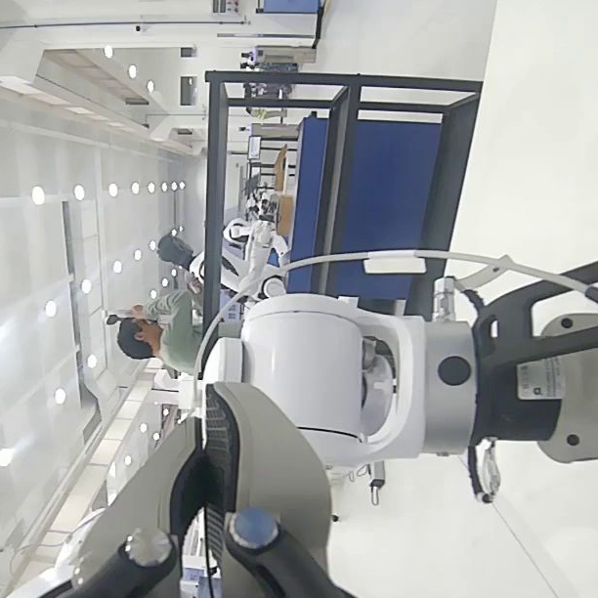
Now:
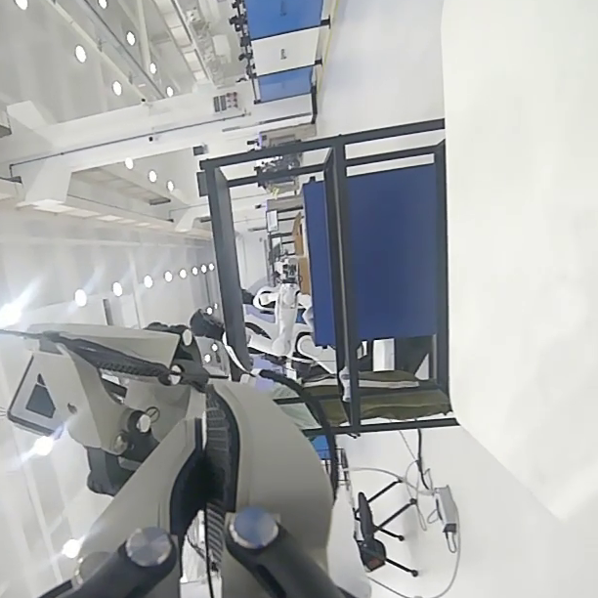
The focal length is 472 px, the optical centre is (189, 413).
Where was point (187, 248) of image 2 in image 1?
[158, 160]
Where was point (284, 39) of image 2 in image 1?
out of view
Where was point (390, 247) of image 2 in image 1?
[377, 204]
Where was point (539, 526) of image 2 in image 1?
[454, 492]
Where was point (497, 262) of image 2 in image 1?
[508, 251]
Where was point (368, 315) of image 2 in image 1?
[342, 270]
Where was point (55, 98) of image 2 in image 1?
out of view
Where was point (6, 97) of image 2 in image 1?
out of view
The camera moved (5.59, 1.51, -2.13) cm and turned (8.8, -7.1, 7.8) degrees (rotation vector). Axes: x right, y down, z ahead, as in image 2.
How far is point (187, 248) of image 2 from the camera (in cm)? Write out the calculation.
Same point in image 1: (158, 160)
Lens distortion: small
Corrected for the turn = (158, 160) rotated by (-8.8, 7.1, -7.8) degrees = (190, 250)
Disparity in x = 190 - 187 = 3 px, too small to triangulate
Depth by eye ≈ 727.4 cm
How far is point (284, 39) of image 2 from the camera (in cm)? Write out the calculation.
Same point in image 1: out of view, so can't triangulate
Depth by eye ≈ 454.8 cm
